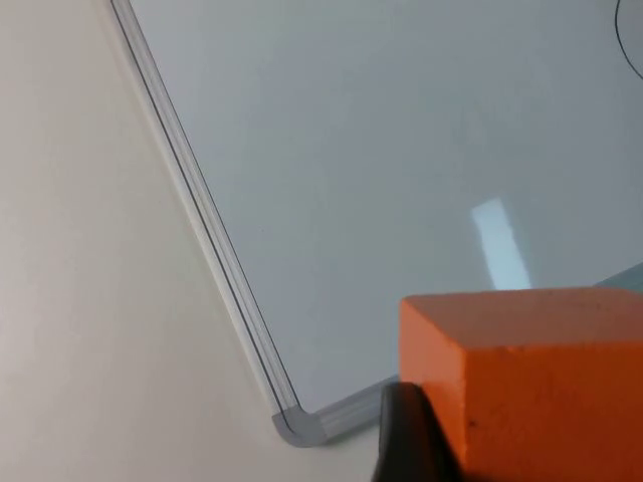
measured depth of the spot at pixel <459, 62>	398 mm.
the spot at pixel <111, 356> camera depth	357 mm.
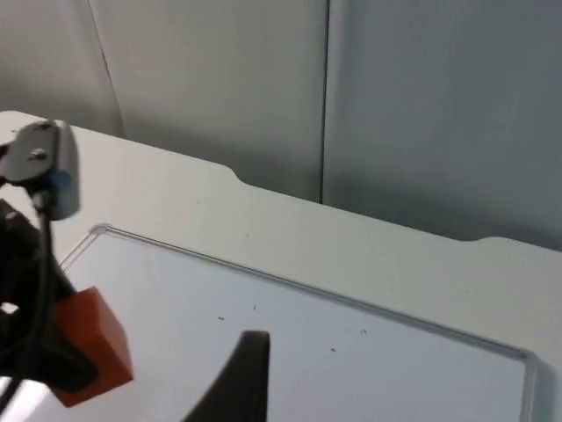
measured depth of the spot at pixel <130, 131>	987 mm.
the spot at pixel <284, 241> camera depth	740 mm.
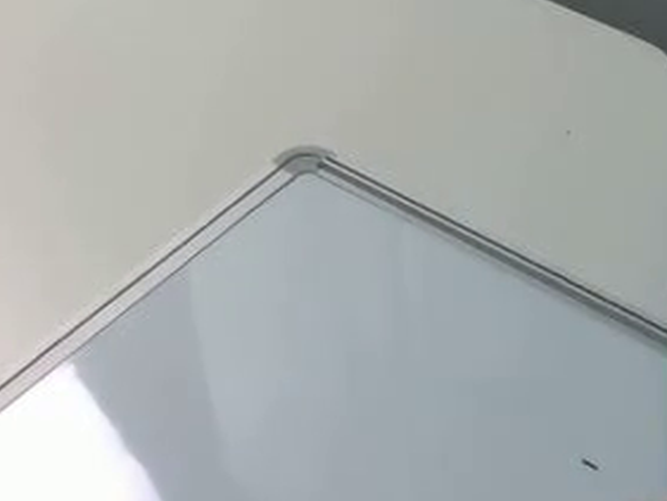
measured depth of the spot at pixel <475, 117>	788 mm.
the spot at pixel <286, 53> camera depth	842 mm.
